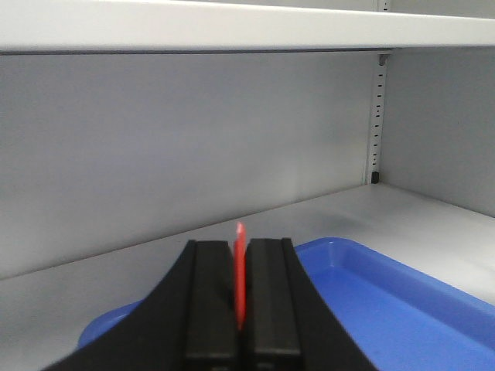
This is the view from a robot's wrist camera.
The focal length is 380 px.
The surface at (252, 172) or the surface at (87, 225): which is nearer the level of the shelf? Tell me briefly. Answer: It's the surface at (87, 225).
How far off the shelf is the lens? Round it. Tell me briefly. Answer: It's 26 centimeters up.
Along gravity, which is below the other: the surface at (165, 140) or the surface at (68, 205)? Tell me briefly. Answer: It's the surface at (68, 205).
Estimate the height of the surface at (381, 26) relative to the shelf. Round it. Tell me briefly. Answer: Its height is 28 centimeters.
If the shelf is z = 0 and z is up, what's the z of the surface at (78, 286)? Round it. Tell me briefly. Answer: Its height is 0 centimeters.
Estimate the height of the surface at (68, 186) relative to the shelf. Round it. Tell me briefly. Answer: Its height is 10 centimeters.
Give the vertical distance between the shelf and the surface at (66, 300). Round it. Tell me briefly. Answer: It's 0 centimeters up.
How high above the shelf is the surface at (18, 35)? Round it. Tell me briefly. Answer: It's 27 centimeters up.
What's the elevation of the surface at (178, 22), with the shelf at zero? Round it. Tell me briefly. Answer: Its height is 28 centimeters.
